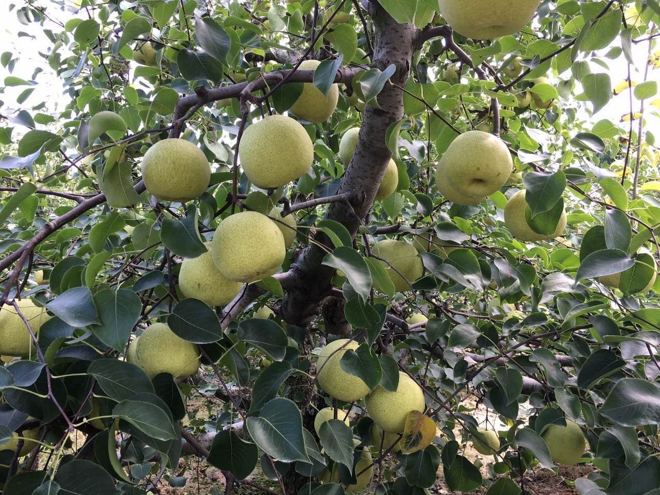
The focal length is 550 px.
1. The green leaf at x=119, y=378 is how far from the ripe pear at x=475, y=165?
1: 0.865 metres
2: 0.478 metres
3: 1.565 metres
2
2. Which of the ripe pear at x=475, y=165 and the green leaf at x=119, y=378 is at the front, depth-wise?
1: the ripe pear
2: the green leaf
2
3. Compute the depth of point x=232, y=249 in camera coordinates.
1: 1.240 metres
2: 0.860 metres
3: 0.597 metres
3
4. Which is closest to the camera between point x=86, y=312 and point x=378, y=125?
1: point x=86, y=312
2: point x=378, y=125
1
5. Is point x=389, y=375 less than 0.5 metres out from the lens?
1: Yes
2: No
2
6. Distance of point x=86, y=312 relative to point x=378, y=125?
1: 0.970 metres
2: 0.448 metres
2
